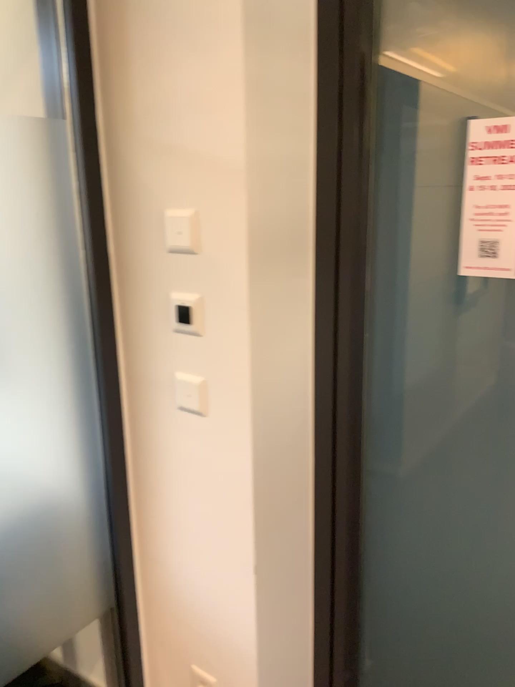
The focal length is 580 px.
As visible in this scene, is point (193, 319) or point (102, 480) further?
point (102, 480)

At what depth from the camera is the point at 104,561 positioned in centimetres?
153

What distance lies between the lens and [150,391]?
1.41 m

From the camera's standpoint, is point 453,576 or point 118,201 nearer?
point 118,201

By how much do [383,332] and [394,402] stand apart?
48cm

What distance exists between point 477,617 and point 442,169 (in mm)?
2117

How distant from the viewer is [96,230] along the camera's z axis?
1327 mm

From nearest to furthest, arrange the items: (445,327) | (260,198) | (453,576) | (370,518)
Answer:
(260,198) → (453,576) → (370,518) → (445,327)

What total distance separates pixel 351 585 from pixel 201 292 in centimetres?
87

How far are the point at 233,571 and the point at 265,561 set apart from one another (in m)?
0.08

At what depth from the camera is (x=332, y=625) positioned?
150 cm

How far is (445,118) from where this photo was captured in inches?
118

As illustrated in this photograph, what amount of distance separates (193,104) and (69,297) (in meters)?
0.53

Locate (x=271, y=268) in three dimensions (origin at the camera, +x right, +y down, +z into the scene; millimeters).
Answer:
(30, -141, 1202)

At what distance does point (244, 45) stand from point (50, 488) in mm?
1028

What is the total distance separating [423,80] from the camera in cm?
273

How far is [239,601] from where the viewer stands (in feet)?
4.48

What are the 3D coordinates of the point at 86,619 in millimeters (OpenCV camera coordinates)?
(-444, 738, 1496)

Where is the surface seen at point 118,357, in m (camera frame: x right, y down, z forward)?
(-0.34, 0.05, 1.43)

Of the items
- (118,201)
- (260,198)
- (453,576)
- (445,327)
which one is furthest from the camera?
(445,327)

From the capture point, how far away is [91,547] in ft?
4.81

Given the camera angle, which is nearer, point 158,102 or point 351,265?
point 158,102

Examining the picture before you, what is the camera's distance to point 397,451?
330 cm
